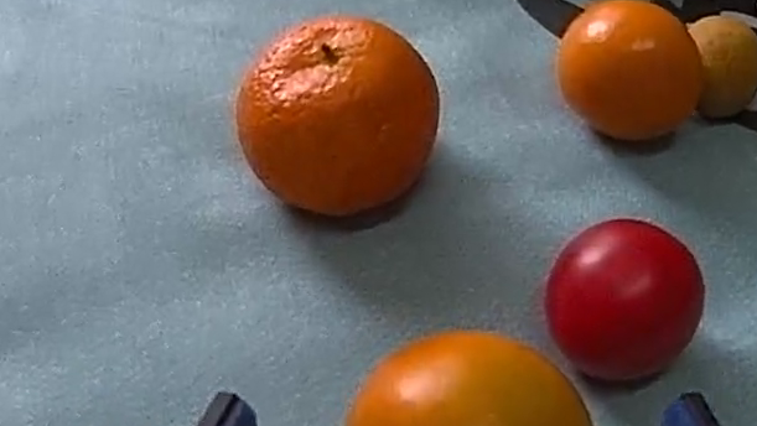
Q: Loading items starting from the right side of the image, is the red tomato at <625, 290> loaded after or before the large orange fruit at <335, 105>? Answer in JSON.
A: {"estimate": "before"}
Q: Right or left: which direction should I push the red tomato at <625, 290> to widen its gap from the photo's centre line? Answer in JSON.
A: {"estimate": "right"}
